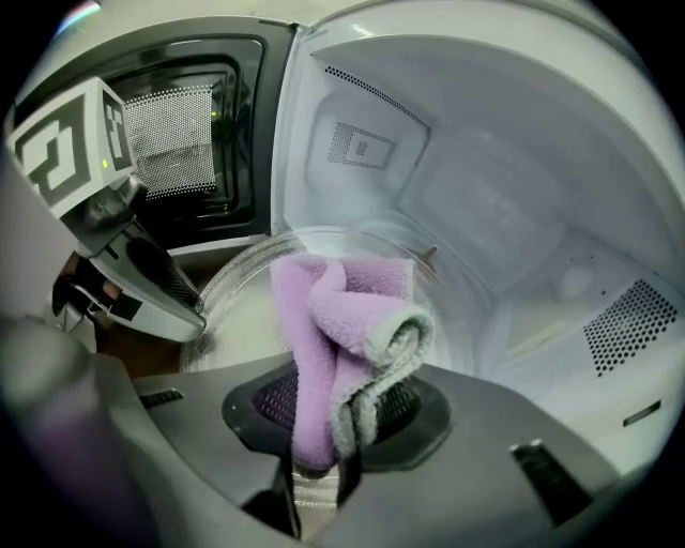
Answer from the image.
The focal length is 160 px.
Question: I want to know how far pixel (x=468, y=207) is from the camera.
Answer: 9.3 in

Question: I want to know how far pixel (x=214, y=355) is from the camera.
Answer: 4.5 in

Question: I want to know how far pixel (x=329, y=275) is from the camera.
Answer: 3.9 in

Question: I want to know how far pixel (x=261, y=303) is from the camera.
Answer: 5.9 in

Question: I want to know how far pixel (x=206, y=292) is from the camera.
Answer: 5.2 in

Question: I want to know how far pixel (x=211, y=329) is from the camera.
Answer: 4.8 in

